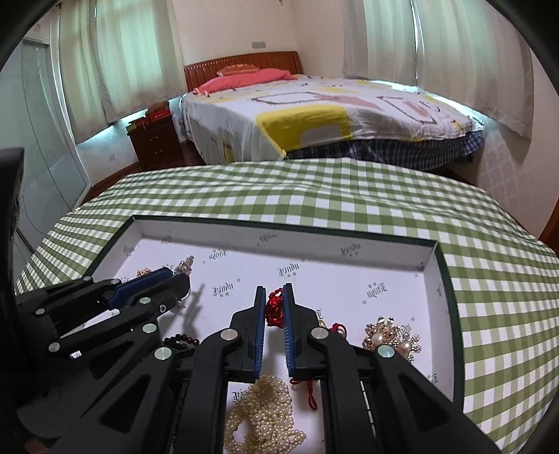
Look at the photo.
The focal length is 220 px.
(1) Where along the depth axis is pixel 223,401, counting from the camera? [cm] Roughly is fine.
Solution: roughly 5cm
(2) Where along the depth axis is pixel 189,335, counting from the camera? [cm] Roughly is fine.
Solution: roughly 14cm
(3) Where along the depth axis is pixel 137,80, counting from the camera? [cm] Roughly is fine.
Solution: roughly 141cm
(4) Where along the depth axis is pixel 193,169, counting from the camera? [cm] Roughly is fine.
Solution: roughly 43cm
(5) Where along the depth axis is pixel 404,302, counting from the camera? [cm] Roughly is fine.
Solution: roughly 14cm
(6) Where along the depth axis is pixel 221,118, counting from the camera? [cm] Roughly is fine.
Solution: roughly 55cm
